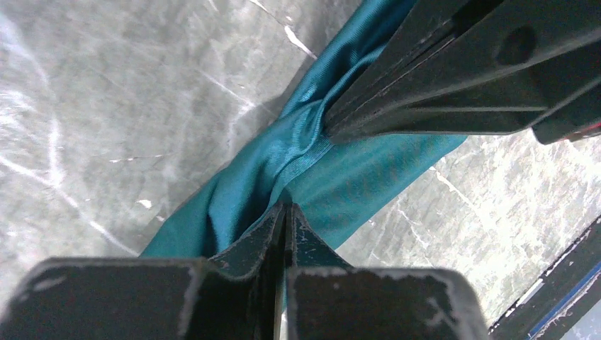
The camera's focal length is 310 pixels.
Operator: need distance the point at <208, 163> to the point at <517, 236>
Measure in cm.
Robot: Going straight from the point at <208, 163> to the point at <517, 236> covers 24.8 cm.
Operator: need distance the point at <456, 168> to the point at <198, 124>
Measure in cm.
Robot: Going straight from the point at <456, 168> to the point at <198, 124> covers 15.8 cm.
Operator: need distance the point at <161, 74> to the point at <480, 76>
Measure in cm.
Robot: Going straight from the point at <161, 74> to the point at <480, 76> covers 11.3 cm.
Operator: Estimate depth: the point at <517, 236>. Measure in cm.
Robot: From where the picture was taken, the point at <517, 236> is about 24.5 cm away.
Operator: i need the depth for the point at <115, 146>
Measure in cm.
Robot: The camera is separated from the point at <115, 146> by 12.9 cm.
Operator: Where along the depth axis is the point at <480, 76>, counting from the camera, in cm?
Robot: From the viewpoint of this photo, the point at <480, 76> is 8.0 cm away.
